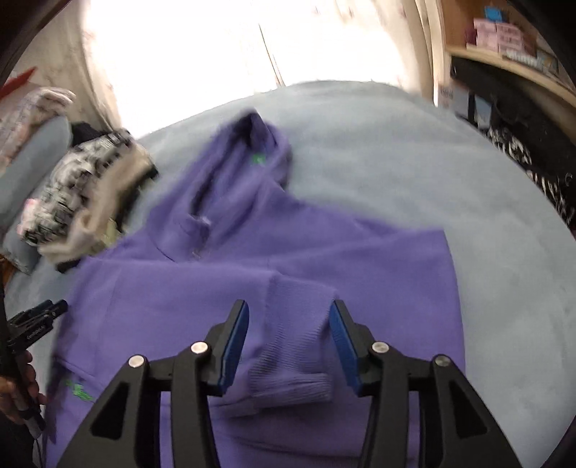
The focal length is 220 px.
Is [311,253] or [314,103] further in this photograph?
[314,103]

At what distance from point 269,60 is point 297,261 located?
1036mm

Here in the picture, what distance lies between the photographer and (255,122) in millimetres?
336

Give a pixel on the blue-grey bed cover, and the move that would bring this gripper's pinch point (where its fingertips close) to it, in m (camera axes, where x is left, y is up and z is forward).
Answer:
[468, 187], offset (-0.252, 0.121, 0.098)

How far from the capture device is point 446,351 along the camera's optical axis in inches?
4.44

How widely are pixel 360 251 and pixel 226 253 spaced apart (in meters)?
0.13

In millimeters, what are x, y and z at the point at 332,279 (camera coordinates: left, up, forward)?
(-36, -27, 178)

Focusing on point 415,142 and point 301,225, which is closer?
point 301,225

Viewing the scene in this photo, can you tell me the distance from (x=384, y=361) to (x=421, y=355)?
0.08m

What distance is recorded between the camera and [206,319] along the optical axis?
171mm

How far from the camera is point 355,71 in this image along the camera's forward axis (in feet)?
2.45

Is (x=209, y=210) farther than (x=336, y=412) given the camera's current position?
Yes

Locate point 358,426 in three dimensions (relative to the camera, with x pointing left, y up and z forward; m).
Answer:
(-0.043, -0.112, 0.098)

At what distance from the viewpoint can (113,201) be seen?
12.02 inches

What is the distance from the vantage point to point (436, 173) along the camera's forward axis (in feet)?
0.84

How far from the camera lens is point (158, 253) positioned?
24.0cm

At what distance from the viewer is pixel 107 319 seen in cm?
18.3

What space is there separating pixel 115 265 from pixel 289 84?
1025 millimetres

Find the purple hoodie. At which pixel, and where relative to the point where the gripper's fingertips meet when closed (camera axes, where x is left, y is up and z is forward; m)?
[223,288], offset (0.057, 0.002, 0.050)
